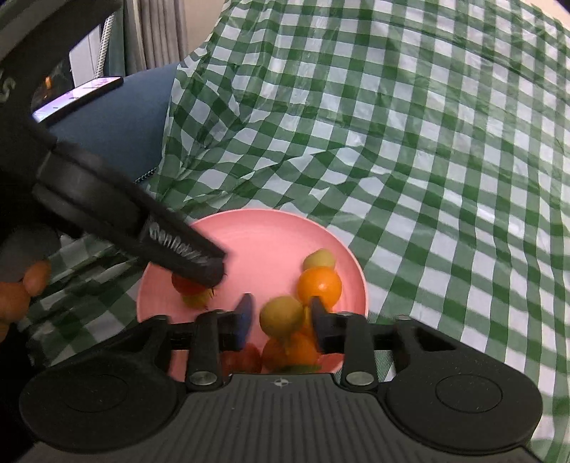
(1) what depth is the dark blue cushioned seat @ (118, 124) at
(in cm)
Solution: 26 cm
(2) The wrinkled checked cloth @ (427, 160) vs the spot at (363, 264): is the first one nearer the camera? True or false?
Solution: False
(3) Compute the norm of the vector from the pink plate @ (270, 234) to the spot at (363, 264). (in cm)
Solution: 10 cm
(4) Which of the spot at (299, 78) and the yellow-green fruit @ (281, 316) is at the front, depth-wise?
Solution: The yellow-green fruit @ (281, 316)
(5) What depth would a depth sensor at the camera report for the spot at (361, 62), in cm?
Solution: 39 cm
